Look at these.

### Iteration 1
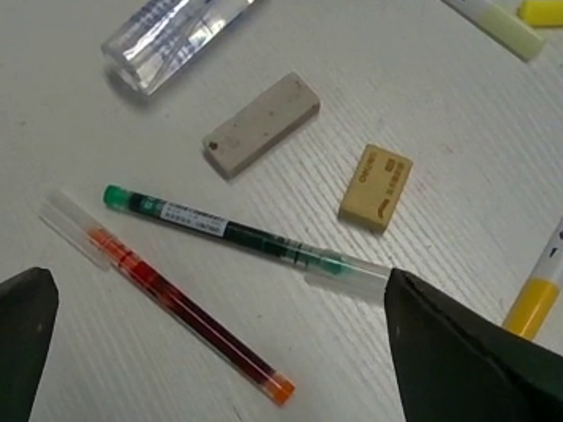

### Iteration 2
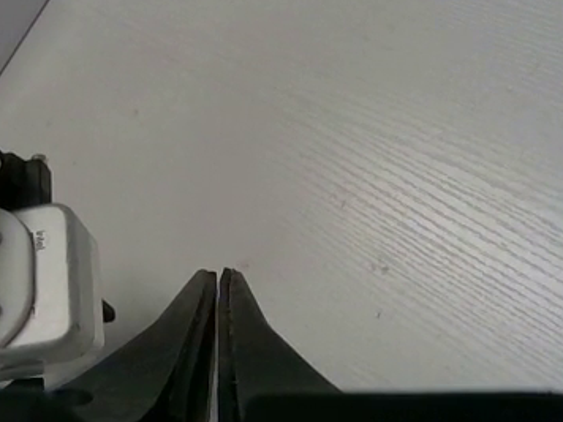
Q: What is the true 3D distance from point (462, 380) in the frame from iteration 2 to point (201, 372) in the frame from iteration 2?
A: 224 mm
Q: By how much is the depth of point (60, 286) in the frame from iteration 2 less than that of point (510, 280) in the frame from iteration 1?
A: 113 mm
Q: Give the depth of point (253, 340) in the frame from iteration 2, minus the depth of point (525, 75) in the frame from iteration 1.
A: -195 mm
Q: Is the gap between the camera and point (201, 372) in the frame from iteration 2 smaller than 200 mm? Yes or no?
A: yes
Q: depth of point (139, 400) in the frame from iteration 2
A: 73 mm
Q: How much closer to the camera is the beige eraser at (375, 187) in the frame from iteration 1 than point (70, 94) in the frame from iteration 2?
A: 146 mm
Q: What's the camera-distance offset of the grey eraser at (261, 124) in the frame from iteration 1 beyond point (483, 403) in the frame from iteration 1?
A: 189 mm
